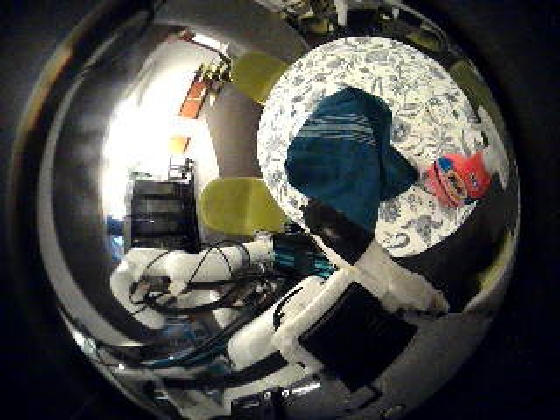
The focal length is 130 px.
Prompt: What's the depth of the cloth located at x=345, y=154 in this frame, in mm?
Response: 331

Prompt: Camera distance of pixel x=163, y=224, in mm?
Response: 3045

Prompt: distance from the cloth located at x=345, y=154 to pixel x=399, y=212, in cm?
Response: 22

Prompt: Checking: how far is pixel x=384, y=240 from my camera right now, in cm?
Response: 29

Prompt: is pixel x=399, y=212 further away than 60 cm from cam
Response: No

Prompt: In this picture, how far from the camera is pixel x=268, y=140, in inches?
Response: 23

